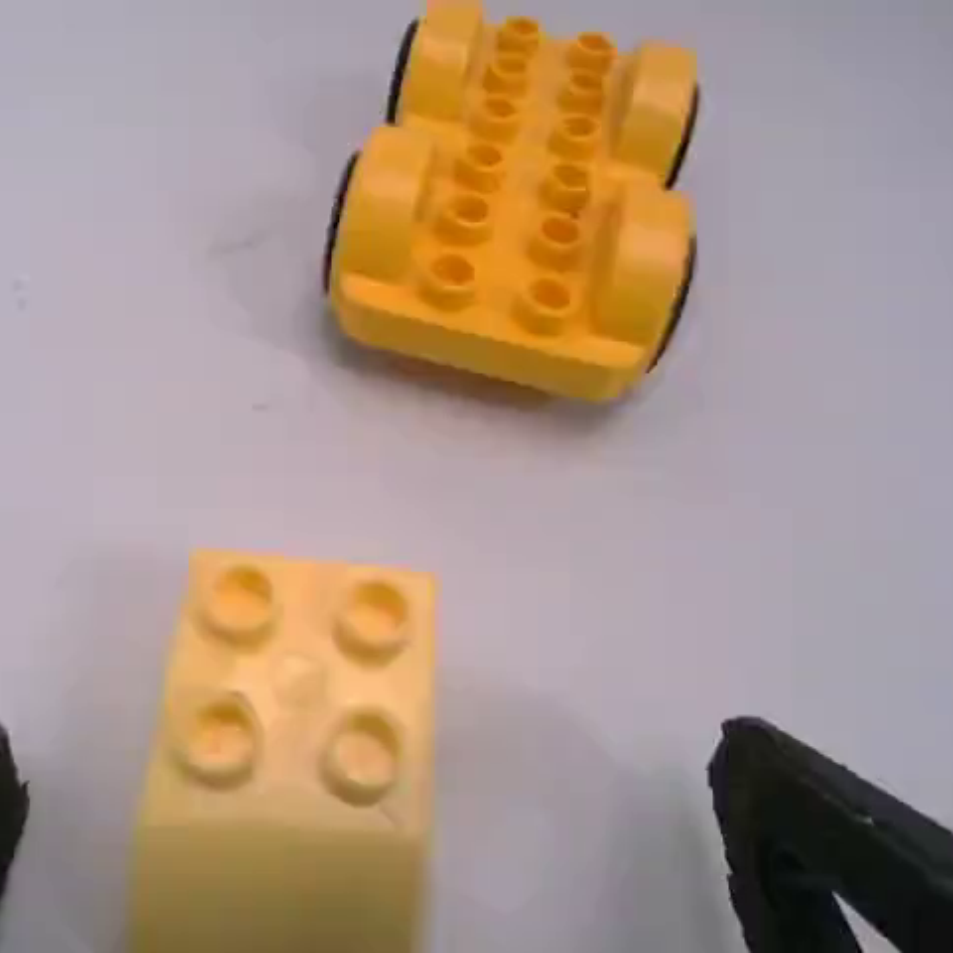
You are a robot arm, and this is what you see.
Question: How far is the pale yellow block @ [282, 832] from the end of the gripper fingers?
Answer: Around 0.018 metres to the pale yellow block @ [282, 832].

